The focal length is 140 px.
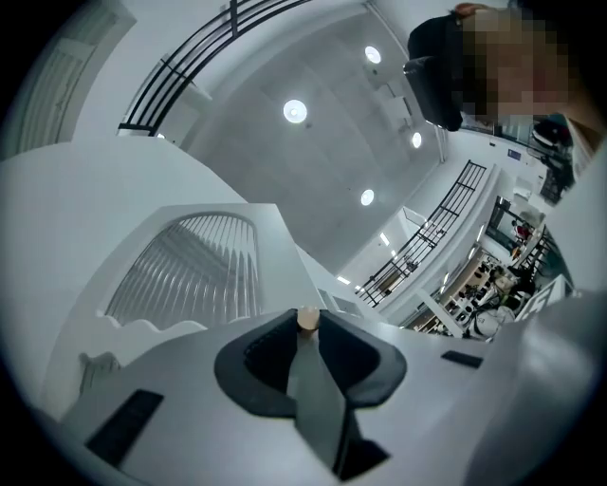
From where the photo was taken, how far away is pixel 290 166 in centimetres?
412.7

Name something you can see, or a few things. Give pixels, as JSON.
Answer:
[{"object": "white louvred cabinet door", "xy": [191, 271]}]

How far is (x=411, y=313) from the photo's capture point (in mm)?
5671

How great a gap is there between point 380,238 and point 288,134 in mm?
5648

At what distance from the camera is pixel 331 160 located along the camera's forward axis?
428.8cm

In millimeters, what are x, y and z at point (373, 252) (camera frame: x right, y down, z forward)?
(3327, 523, 6659)

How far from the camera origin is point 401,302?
11.137 ft

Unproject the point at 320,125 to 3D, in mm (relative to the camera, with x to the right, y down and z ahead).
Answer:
(437, -3470, 3577)

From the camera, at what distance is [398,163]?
186.95 inches

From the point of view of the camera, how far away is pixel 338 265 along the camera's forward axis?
6.585 m

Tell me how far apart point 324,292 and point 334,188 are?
479.6cm

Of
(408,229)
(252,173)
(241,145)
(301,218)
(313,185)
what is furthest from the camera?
(408,229)

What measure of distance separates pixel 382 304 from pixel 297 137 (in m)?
5.425

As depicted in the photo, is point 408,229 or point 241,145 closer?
point 241,145

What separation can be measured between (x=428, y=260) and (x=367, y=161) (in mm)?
3782

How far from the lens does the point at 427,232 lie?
4.065 m

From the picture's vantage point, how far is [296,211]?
16.524 feet

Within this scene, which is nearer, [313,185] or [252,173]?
[252,173]
